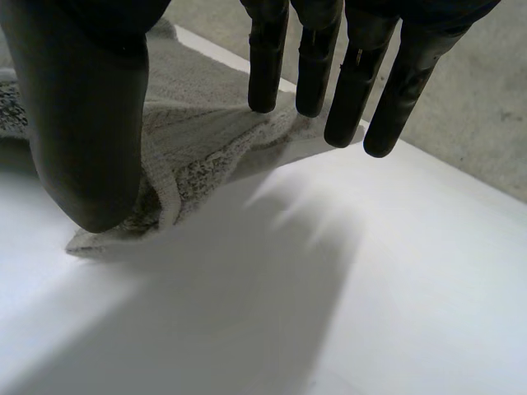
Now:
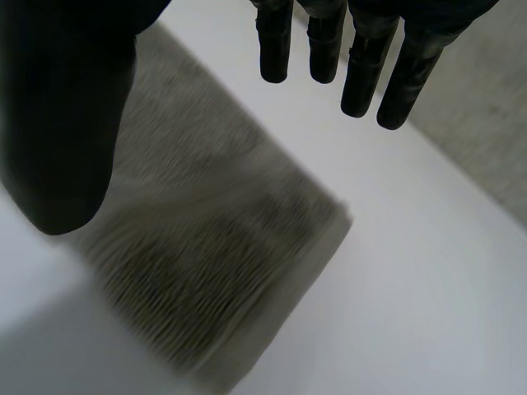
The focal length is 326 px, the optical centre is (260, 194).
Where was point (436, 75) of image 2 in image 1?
[434, 95]
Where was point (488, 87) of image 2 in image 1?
[492, 96]
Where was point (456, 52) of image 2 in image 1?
[448, 69]
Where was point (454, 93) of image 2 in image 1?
[458, 109]
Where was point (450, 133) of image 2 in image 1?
[465, 150]
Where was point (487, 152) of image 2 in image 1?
[511, 161]
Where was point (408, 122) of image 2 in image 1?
[418, 148]
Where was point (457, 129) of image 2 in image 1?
[471, 144]
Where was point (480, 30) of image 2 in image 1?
[467, 43]
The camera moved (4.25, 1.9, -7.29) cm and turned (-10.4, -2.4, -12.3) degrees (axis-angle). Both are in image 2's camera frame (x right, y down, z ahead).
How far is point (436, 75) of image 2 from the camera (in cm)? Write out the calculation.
Same point in image 1: (434, 95)
Lens distortion: small
With the camera's turn undone = (434, 95) rotated by (10.4, 2.4, 12.3) degrees = (490, 69)
Disparity in x = 490 − 436 = 54 px
Pixels from centre = 490 − 260 = 230 px
Depth = (focal length × move right − pixels from centre × move ahead) ÷ disparity = (326 × 4.25 − 230 × (-7.29)) ÷ 54 = (1385.5 − (-1676.7)) ÷ 54 = 3062.2 ÷ 54 = 56.7 cm
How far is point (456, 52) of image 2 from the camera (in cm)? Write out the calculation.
Same point in image 1: (448, 69)
Lens distortion: small
With the camera's turn undone = (448, 69) rotated by (10.4, 2.4, 12.3) degrees = (515, 42)
Disparity in x = 515 − 456 = 59 px
Pixels from centre = 515 − 260 = 255 px
Depth = (focal length × move right − pixels from centre × move ahead) ÷ disparity = (326 × 4.25 − 255 × (-7.29)) ÷ 59 = (1385.5 − (-1858.95)) ÷ 59 = 3244.45 ÷ 59 = 55.0 cm
